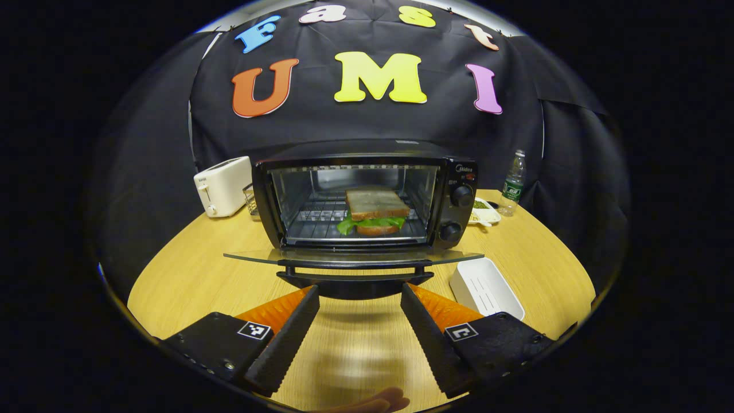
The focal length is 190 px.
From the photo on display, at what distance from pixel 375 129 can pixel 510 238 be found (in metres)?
0.530

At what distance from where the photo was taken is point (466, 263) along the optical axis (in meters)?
0.220

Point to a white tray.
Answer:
(486, 287)

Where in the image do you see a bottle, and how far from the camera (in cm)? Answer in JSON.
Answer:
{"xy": [514, 184], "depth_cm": 34.8}

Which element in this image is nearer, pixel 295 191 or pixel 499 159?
pixel 295 191

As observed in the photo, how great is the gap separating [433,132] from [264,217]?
1.928ft

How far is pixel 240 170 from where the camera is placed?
1.503 feet

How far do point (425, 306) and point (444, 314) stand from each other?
0.055ft

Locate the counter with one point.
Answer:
(188, 275)

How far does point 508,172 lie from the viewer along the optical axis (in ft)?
1.167

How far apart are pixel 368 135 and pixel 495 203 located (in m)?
0.476

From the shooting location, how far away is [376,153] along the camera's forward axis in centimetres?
21.4

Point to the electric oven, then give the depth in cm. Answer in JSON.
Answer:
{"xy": [367, 201], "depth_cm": 30.5}

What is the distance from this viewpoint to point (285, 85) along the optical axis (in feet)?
1.509

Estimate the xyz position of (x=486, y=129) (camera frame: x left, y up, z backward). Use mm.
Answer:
(-474, 359, -527)

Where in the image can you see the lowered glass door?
(352, 257)

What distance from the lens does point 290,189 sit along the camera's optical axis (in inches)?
11.93

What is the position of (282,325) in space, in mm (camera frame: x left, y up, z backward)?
(46, -73, -76)

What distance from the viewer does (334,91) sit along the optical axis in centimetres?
48.7

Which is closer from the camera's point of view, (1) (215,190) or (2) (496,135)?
(1) (215,190)

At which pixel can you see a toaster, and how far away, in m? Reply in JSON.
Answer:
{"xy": [222, 186], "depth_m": 0.373}

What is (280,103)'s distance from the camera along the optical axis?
0.492 metres

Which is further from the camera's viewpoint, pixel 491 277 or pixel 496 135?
pixel 496 135
